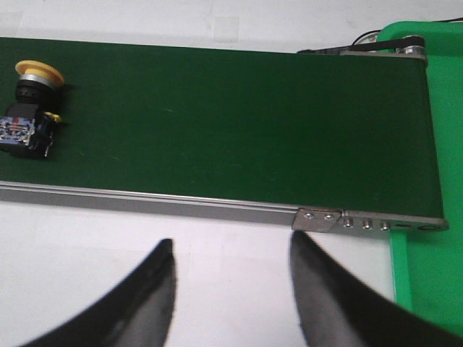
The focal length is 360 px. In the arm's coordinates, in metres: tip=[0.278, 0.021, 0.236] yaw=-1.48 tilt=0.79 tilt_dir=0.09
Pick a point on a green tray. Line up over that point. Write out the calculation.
Green tray: pixel (423, 261)
Going straight down, the gripper lands at: (240, 305)
Error right in the picture ≈ 0.168 m
Error up in the picture ≈ 0.034 m
Picture right, in the arm's axes = (cos(yaw), sin(yaw)) = (cos(-1.48), sin(-1.48)) = (0.091, -0.996)
Picture up, in the arm's axes = (-sin(yaw), cos(yaw)) = (0.996, 0.091)
Move = error right × picture right + error up × picture up = 0.168 × (0.091, -0.996) + 0.034 × (0.996, 0.091) = (0.049, -0.164) m
Target = tip + move = (0.278, 0.021) + (0.049, -0.164) = (0.327, -0.143) m
Length of the move = √(0.049² + (-0.164)²) = 0.171 m
Already lined up (within 0.02 m)? 0.171 ≥ 0.02, so no
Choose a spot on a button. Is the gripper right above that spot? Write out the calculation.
Button: pixel (29, 109)
Going straight down, the gripper lands at: (240, 305)
Error right in the picture ≈ -0.168 m
Error up in the picture ≈ 0.149 m
Picture right, in the arm's axes = (cos(yaw), sin(yaw)) = (cos(-1.48), sin(-1.48)) = (0.091, -0.996)
Picture up, in the arm's axes = (-sin(yaw), cos(yaw)) = (0.996, 0.091)
Move = error right × picture right + error up × picture up = -0.168 × (0.091, -0.996) + 0.149 × (0.996, 0.091) = (0.133, 0.181) m
Target = tip + move = (0.278, 0.021) + (0.133, 0.181) = (0.411, 0.202) m
Length of the move = √(0.133² + 0.181²) = 0.225 m
Lined up (within 0.02 m)? 0.225 ≥ 0.02, so no
